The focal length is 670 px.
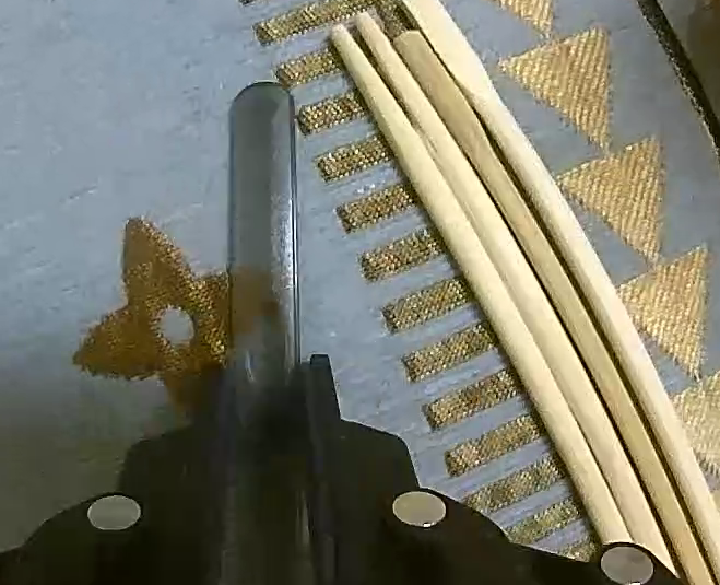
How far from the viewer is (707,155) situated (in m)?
0.141

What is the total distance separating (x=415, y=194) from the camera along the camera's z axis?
13.5cm

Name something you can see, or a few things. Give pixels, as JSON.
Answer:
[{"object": "clear grey plastic spoon", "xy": [261, 214]}]

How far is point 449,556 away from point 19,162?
116mm

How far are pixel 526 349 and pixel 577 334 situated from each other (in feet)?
0.039

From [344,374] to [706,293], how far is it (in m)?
0.083

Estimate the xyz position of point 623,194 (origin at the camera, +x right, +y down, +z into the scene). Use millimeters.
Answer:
(58, -20, 138)

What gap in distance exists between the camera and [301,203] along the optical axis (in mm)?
133

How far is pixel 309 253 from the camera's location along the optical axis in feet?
0.437

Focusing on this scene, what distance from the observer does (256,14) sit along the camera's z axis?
134 mm

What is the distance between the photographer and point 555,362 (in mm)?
134

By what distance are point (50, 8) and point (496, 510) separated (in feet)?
0.483

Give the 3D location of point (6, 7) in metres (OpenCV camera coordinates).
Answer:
(-0.081, -0.066, 0.130)

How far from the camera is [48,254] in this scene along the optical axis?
12.9cm

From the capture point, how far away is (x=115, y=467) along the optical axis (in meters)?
0.129
